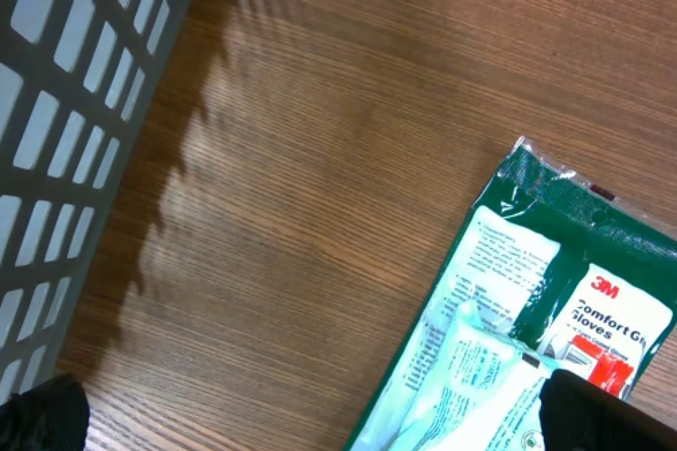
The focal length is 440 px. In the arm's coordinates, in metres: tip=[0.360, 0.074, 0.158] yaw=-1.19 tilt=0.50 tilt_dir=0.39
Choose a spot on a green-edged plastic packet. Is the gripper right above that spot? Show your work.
Green-edged plastic packet: pixel (569, 275)
Spot straight below the gripper: (314, 310)
Error right in the image ≈ 0.149 m
Error up in the image ≈ 0.024 m
Image right, in the arm's axes = (cos(yaw), sin(yaw)) = (cos(-1.19), sin(-1.19)) = (0.372, -0.928)
Image up, in the arm's axes = (-sin(yaw), cos(yaw)) = (0.928, 0.372)
Move = error right × image right + error up × image up = 0.149 × (0.372, -0.928) + 0.024 × (0.928, 0.372) = (0.078, -0.129) m
Target = tip + move = (0.360, 0.074) + (0.078, -0.129) = (0.438, -0.055) m
Distance to move = √(0.078² + (-0.129)²) = 0.151 m
Lined up (within 0.02 m)? 0.151 ≥ 0.02, so no
